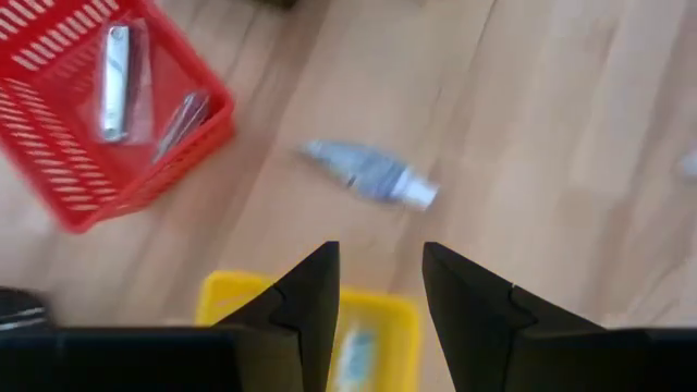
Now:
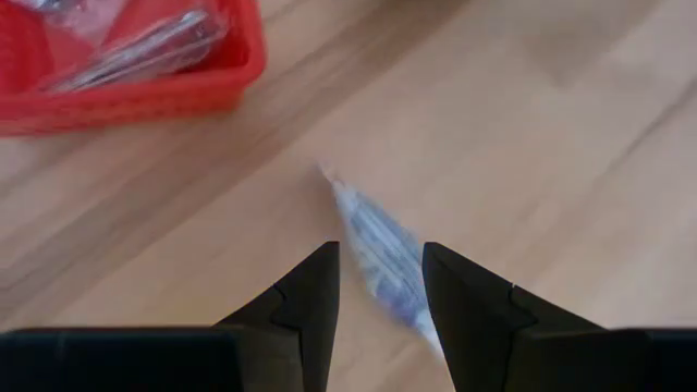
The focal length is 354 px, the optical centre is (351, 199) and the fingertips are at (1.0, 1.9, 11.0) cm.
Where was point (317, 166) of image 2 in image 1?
[299, 144]
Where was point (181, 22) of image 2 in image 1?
[185, 104]
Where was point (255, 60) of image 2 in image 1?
[228, 101]
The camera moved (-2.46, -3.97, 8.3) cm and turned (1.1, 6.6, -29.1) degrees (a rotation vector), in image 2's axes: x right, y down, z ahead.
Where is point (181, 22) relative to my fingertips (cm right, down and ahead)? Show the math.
Same point in image 1: (185, 104)
Lens distortion: small
Corrected for the turn = (185, 104) rotated by (-1.1, -6.6, 29.1) degrees = (206, 24)
Disparity in x = 206 - 181 = 25 px
Pixels from centre = 206 - 351 = -145 px
Depth = (focal length · move right - pixels from centre · move ahead) / disparity = (354 · (-2.46) - (-145) · 8.3) / 25 = (-870.84 - (-1203.5)) / 25 = 332.66 / 25 = 13.3 cm
Right of the camera = (x - centre x) · depth / focal length = (181 - 351) · 13.3 / 354 = -6.4 cm
Down from the camera = (y - centre y) · depth / focal length = (22 - 199) · 13.3 / 354 = -6.6 cm
Offset = (right, down, depth) - fingertips = (-6.4, -6.6, 13.3) - (1.0, 1.9, 11.0) = (-7.4, -8.5, 2.3) cm
Would closing now pinch that exact spot? no
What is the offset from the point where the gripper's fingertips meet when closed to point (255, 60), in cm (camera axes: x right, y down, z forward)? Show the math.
Same point in image 1: (228, 101)
Lens distortion: small
Corrected for the turn = (228, 101) rotated by (-1.1, -6.6, 29.1) degrees = (248, 45)
Disparity in y = 45 - 60 = -15 px
Pixels from centre = 45 - 199 = -154 px
Depth = (focal length · move down - pixels from centre · move ahead) / disparity = (354 · (-3.97) - (-154) · 8.3) / (-15) = (-1405.38 - (-1278.2)) / (-15) = -127.18 / (-15) = 8.5 cm
Right of the camera = (x - centre x) · depth / focal length = (255 - 351) · 8.5 / 354 = -2.3 cm
Down from the camera = (y - centre y) · depth / focal length = (60 - 199) · 8.5 / 354 = -3.3 cm
Offset = (right, down, depth) - fingertips = (-2.3, -3.3, 8.5) - (1.0, 1.9, 11.0) = (-3.3, -5.2, -2.5) cm
Would closing now pinch that exact spot? no
